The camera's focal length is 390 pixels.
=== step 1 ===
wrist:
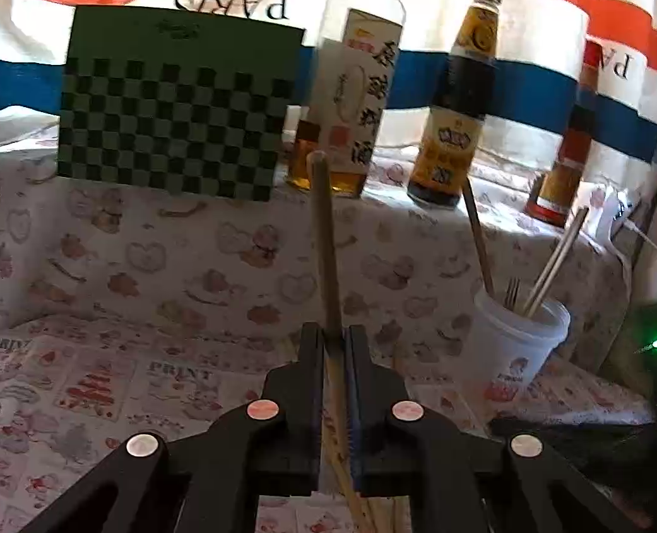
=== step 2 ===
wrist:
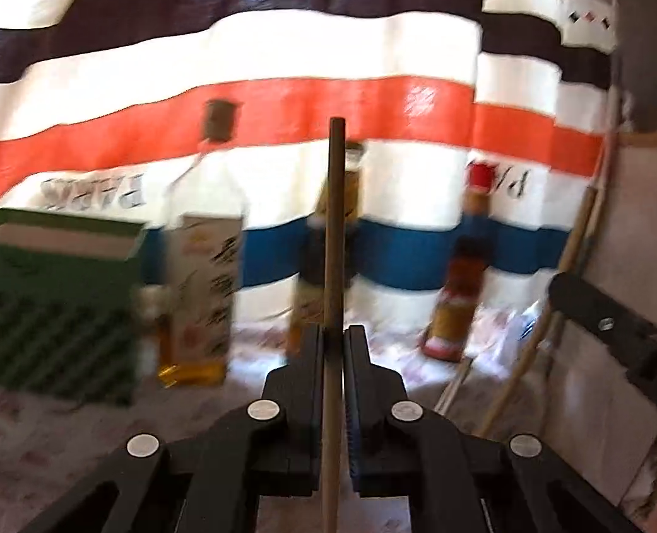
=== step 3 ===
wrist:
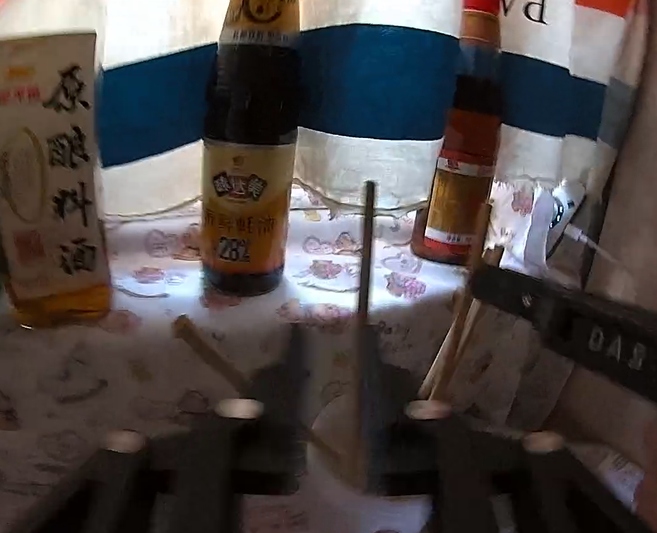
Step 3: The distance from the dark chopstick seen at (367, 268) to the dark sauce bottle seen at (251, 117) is 11.5 cm.
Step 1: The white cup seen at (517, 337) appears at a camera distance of 29.4 cm.
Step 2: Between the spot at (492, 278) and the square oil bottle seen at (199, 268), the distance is 34.6 cm.
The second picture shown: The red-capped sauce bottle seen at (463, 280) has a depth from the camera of 44.9 cm.
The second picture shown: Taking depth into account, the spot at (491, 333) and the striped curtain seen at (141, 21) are 57.3 cm apart.
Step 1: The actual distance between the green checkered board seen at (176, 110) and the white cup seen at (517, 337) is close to 31.7 cm.
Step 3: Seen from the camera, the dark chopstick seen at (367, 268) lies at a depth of 24.3 cm.
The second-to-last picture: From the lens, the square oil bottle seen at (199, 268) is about 30.5 cm away.
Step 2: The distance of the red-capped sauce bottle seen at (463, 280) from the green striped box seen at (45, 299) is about 43.0 cm.
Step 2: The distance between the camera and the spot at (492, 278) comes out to 45.8 cm.
